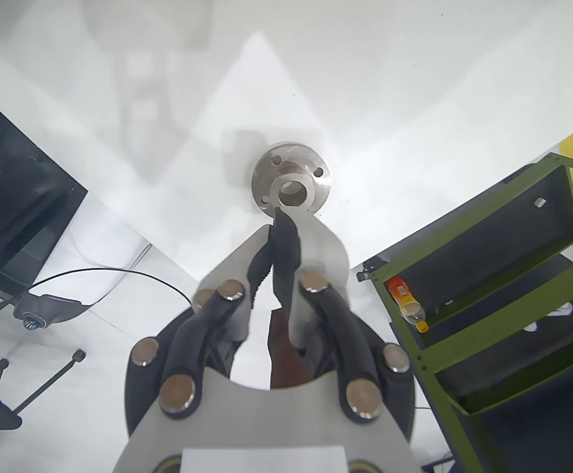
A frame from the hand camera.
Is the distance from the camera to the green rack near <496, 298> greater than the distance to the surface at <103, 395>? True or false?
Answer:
False
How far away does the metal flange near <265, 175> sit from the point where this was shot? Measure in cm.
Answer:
Depth: 17.1 centimetres.
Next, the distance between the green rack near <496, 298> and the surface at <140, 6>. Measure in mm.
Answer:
Roughly 1233 millimetres.
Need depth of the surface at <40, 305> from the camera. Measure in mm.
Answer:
The camera is 584 millimetres from the surface at <40, 305>.
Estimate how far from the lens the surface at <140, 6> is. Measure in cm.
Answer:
Looks like 12.5 centimetres.
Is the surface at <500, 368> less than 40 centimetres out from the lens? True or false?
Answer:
False
